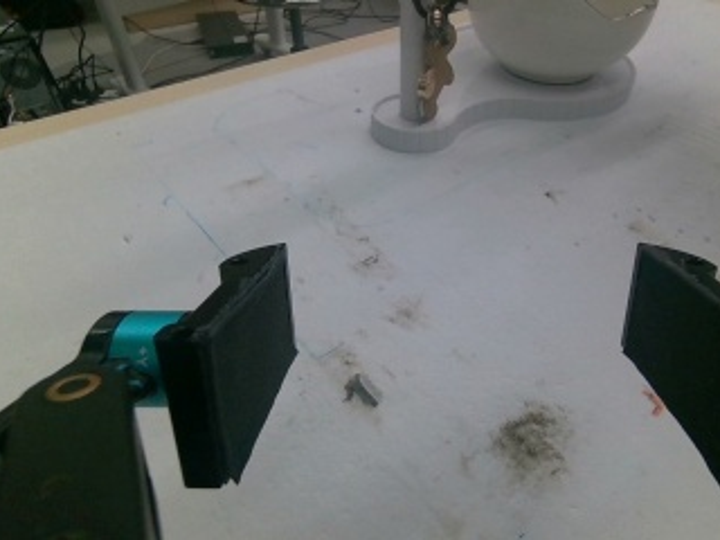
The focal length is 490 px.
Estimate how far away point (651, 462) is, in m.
0.174
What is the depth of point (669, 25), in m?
0.526
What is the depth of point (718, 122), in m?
0.365
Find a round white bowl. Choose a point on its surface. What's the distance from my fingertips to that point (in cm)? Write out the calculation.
Where the fingertips would meet: pixel (458, 302), depth ~ 11.4 cm
Round white bowl: pixel (554, 39), depth ~ 32.7 cm
Forward = object depth - fingertip depth = 32.7 - 11.4 = 21.3 cm
Right of the fingertips ~ 8.3 cm
Down from the fingertips ~ -16.3 cm
Straight-line distance = sqrt(forward**2 + right**2 + down**2) = sqrt(21.3**2 + 8.3**2 + (-16.3)**2) = 28.1 cm
